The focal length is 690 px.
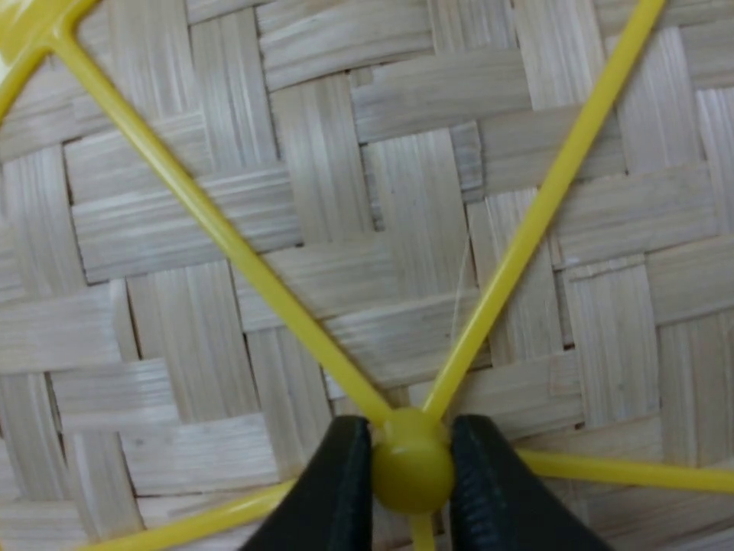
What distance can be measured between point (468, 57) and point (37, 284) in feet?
0.277

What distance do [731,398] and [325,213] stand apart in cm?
7.8

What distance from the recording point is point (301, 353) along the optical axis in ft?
0.393

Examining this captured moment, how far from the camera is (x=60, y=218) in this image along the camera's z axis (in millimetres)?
123

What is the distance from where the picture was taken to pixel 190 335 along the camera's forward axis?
12.2 centimetres

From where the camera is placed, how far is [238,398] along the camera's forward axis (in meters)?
0.122

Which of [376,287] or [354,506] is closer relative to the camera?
[354,506]

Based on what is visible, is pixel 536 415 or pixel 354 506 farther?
pixel 536 415

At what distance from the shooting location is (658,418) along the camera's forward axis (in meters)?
0.120

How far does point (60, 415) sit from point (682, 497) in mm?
112

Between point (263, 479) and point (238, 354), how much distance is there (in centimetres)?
2.3

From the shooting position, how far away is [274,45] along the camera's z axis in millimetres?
120

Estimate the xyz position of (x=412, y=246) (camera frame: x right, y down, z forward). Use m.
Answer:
(0.008, -0.005, 0.118)

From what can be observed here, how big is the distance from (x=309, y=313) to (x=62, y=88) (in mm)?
59

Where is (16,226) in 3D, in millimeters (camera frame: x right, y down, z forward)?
(-62, -9, 125)

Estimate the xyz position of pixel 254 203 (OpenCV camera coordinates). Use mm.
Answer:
(-19, -12, 119)

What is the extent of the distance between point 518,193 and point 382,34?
1.39 inches

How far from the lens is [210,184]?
12.0cm

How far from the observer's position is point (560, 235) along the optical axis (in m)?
0.119

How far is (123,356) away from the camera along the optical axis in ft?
0.405
